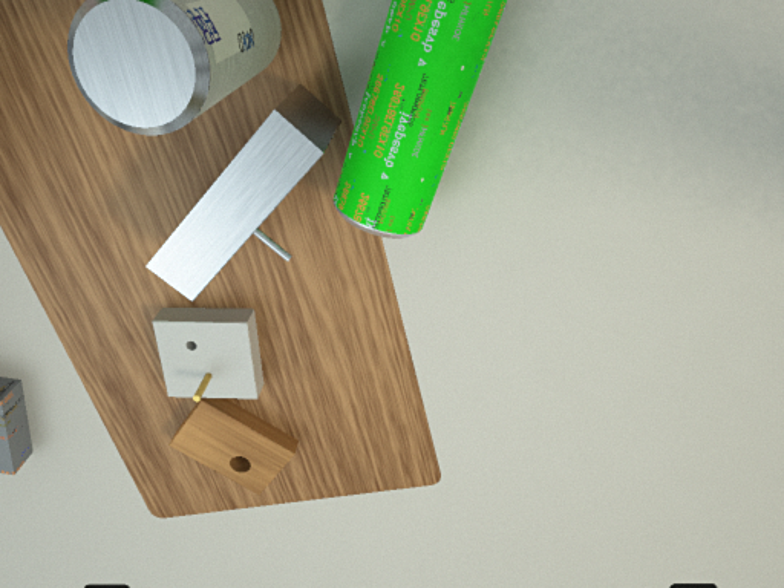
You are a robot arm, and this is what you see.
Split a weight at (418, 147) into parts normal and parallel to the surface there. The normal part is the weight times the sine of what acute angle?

72 degrees

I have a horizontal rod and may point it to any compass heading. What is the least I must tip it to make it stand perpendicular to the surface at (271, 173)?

90 degrees

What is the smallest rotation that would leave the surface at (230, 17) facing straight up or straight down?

90 degrees

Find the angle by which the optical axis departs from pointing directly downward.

28 degrees

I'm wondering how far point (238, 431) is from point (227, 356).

7 cm

